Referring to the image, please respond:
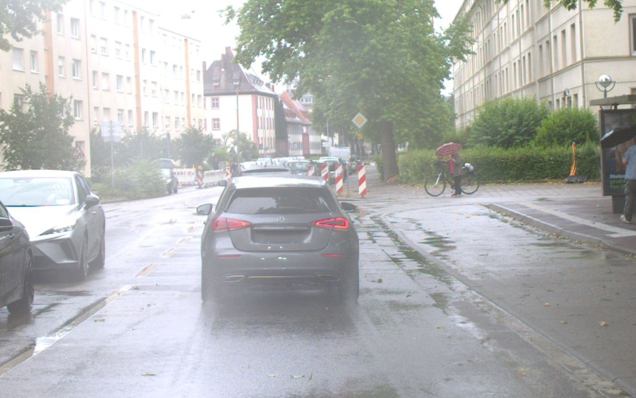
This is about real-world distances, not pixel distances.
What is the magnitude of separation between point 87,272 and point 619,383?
39.4 ft

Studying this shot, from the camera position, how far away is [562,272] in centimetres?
2231

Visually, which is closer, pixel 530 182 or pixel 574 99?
pixel 530 182

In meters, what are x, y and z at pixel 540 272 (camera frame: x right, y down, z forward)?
(3.02, 0.99, 22.39)

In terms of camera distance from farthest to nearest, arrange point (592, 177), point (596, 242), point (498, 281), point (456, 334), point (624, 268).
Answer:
point (592, 177), point (596, 242), point (624, 268), point (498, 281), point (456, 334)

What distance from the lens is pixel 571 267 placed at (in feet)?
76.1

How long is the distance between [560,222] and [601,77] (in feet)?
112

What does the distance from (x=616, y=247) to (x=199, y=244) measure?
1170 cm

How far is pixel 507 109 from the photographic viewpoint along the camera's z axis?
65578mm

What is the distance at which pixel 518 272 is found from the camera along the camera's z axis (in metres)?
22.5

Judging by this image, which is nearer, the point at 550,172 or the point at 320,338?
the point at 320,338

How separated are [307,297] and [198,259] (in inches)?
48.2

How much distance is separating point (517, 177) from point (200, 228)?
149 ft

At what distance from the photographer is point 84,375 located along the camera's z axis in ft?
39.5

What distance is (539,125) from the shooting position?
64740 millimetres

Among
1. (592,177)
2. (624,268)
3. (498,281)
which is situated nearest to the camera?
(498,281)

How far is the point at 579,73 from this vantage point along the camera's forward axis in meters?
75.3

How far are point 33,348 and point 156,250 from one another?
11.7ft

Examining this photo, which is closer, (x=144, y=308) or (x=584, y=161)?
(x=144, y=308)

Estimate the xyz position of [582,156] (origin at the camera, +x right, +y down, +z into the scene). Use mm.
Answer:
(9533, -1536, 59469)

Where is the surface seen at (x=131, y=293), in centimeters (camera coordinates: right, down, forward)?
(-226, 113, 1988)

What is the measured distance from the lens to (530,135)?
64469mm

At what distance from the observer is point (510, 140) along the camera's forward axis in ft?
213
